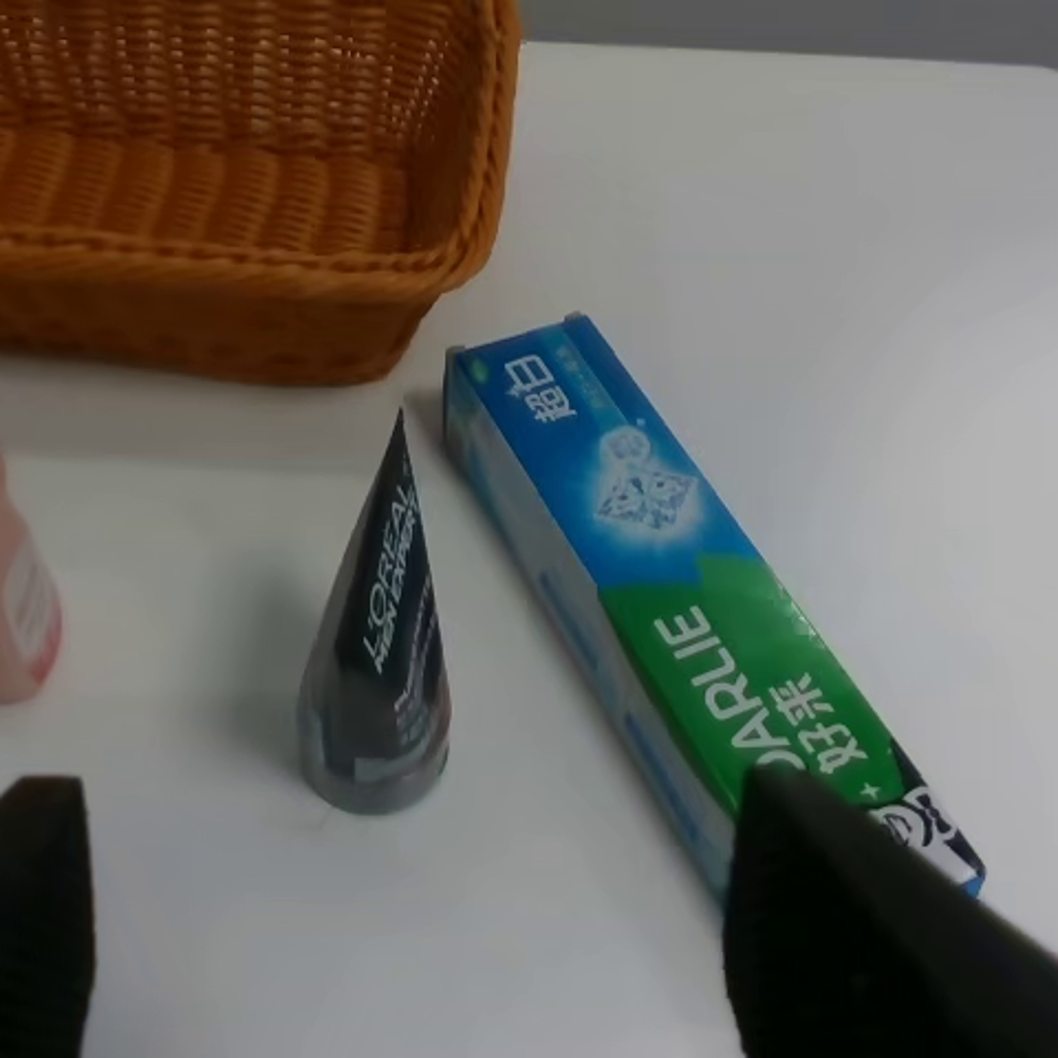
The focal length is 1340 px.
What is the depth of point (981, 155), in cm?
62.1
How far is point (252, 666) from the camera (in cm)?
45.5
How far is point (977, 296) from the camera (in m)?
0.567
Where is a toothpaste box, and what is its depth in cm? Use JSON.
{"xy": [717, 677], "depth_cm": 40.7}
